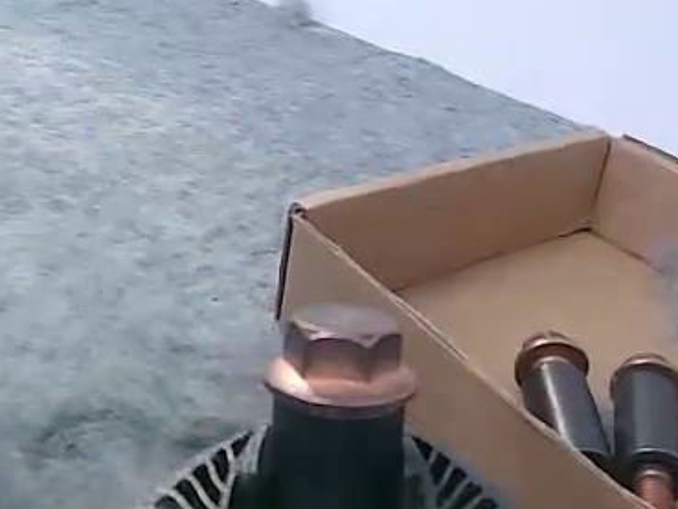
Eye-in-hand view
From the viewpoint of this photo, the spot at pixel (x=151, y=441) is 19.5 cm away.
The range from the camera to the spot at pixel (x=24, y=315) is 22.3 cm.
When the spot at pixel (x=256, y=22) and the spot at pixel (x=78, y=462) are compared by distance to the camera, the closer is the spot at pixel (x=78, y=462).
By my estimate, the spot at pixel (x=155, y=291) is 24.1 cm from the camera.
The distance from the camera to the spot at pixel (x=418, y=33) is 44.8 cm.
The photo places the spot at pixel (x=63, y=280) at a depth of 23.8 cm.
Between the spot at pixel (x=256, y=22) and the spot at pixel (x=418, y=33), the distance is 8.9 cm.
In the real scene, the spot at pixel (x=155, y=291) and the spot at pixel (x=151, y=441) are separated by 5.8 cm, point to point.
